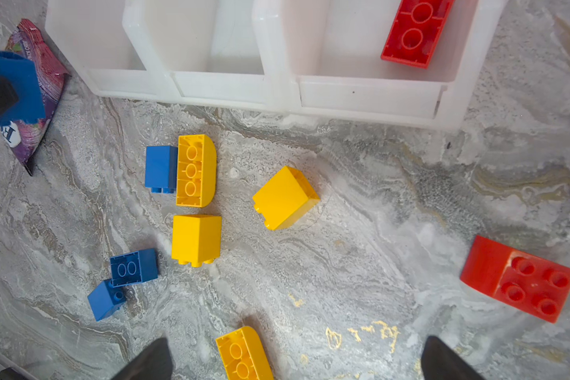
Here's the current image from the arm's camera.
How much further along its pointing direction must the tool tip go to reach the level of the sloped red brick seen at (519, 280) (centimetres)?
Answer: Approx. 6.4 centimetres
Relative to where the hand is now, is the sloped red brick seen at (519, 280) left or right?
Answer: Right
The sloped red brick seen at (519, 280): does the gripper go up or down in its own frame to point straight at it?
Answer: Down
